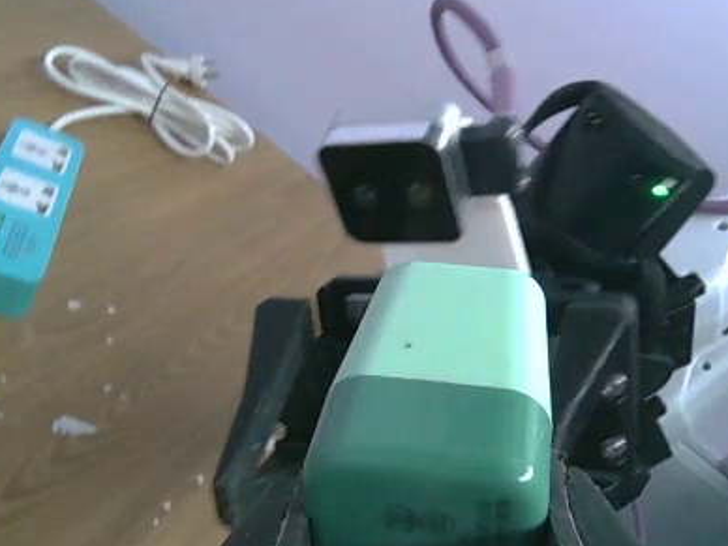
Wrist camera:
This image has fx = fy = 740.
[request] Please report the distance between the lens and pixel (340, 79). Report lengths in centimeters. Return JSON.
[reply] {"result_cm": 76.8}
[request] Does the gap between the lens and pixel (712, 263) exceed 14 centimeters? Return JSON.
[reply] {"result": true}
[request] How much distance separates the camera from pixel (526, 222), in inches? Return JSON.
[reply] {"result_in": 12.0}
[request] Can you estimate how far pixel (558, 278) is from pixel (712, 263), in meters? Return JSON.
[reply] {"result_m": 0.114}
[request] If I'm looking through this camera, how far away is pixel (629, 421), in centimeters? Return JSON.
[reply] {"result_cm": 22.4}
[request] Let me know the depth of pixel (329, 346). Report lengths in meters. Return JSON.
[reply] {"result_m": 0.266}
